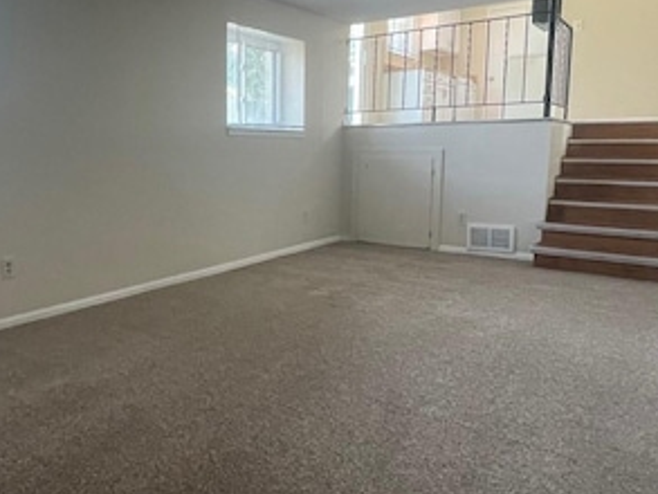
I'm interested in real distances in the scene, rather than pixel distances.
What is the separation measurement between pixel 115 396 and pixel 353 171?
476 centimetres

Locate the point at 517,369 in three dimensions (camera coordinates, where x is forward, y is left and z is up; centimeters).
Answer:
(303, -84, -58)

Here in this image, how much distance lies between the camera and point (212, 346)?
9.99ft

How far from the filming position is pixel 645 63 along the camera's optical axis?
8070 mm

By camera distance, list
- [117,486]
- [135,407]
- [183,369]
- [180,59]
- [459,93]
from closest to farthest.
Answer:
[117,486] < [135,407] < [183,369] < [180,59] < [459,93]

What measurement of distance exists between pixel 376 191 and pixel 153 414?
4752 mm

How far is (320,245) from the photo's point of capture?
633 cm

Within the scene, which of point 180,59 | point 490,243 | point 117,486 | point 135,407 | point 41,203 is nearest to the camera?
point 117,486

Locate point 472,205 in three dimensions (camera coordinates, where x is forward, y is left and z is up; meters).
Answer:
(6.19, -1.34, 0.44)

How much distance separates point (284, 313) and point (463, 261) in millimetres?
2559

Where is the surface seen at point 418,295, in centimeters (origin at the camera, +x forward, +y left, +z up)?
(440, -58, -34)

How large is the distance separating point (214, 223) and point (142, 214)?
2.76 feet

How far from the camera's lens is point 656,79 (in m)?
8.05

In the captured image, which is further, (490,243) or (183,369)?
(490,243)

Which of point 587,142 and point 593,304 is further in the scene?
point 587,142

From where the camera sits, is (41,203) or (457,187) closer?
(41,203)

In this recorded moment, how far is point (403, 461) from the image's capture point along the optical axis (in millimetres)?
2070

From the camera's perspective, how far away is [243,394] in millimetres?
2491

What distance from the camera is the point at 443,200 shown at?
633 cm

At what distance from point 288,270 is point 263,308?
1.25 m

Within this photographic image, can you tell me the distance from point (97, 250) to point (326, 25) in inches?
147

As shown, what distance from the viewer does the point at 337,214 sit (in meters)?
6.76

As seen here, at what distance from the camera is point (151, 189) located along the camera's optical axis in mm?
4130
